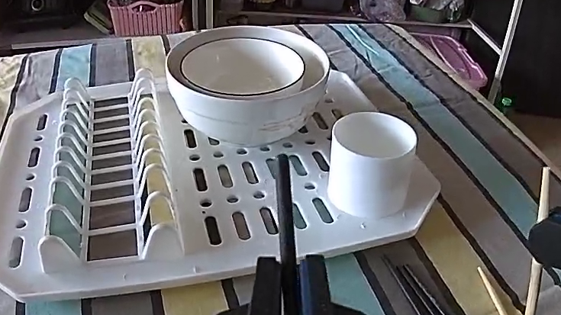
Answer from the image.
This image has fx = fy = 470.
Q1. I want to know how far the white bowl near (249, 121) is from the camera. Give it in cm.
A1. 39.4 centimeters.

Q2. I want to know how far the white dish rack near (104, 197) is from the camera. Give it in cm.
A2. 38.1 centimeters.

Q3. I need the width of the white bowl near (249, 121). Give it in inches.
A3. 5.4 inches.

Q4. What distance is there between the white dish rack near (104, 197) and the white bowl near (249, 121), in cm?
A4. 14.1 centimeters.

